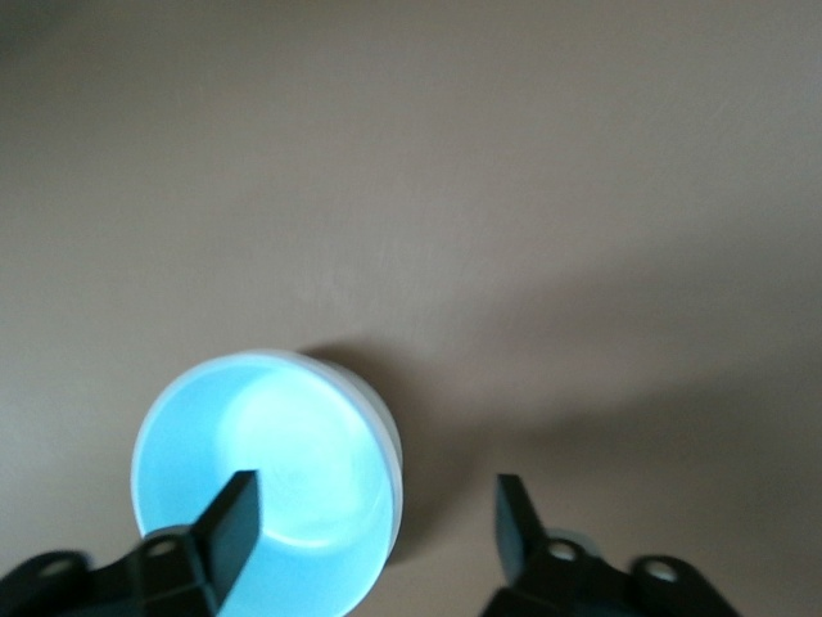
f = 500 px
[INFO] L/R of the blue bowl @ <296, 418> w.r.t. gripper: left
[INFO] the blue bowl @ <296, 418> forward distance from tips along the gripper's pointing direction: 4 inches
